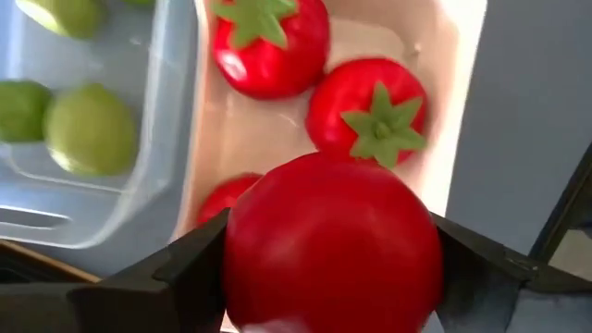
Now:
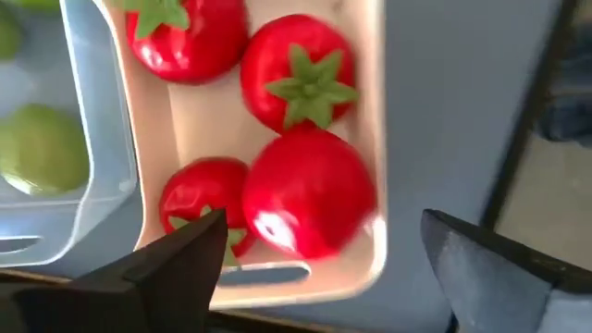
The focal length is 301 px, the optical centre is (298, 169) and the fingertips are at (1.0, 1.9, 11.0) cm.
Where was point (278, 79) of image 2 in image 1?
[355, 112]
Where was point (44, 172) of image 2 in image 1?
[89, 152]
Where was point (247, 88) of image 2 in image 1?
[315, 115]
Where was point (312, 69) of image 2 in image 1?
[390, 110]
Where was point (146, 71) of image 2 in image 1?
[218, 77]
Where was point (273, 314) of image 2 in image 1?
out of view
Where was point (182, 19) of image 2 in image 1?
[279, 38]
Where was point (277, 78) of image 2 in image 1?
[355, 110]
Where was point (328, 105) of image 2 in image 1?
[396, 149]
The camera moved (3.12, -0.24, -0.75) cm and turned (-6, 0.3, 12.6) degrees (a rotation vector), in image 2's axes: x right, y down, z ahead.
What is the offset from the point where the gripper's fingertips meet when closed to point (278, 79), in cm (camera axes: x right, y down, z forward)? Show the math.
Same point in image 1: (355, 112)
Lens distortion: small
Corrected for the turn = (355, 112) rotated by (6, -0.3, -12.6) degrees = (337, 68)
Shift in x = 337 - 278 = 59 px
Pixels from centre = 337 - 298 = 39 px
Depth = (focal length * move right - pixels from centre * move ahead) / shift = (301 * 3.12 - 39 * (-0.75)) / 59 = (939.12 - (-29.25)) / 59 = 968.37 / 59 = 16.4 cm
Right of the camera = (x - centre x) * depth / focal length = (278 - 298) * 16.4 / 301 = -1.1 cm
Down from the camera = (y - centre y) * depth / focal length = (79 - 169) * 16.4 / 301 = -4.9 cm
Offset = (right, down, depth) - fingertips = (-1.1, -4.9, 16.4) - (1.0, 1.9, 11.0) = (-2.1, -6.8, 5.4) cm
Between the fingers? no
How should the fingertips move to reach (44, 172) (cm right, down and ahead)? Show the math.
Same point in image 1: (89, 152)
Lens distortion: small
Corrected for the turn = (89, 152) rotated by (6, -0.3, -12.6) degrees = (84, 167)
Shift in x = 84 - 44 = 40 px
Pixels from centre = 84 - 298 = -214 px
Depth = (focal length * move right - pixels from centre * move ahead) / shift = (301 * 3.12 - (-214) * (-0.75)) / 40 = (939.12 - 160.5) / 40 = 778.62 / 40 = 19.5 cm
Right of the camera ≈ -16.7 cm
Down from the camera ≈ 0.2 cm
Offset = (right, down, depth) - fingertips = (-16.7, 0.2, 19.5) - (1.0, 1.9, 11.0) = (-17.7, -1.7, 8.5) cm
Between the fingers? no
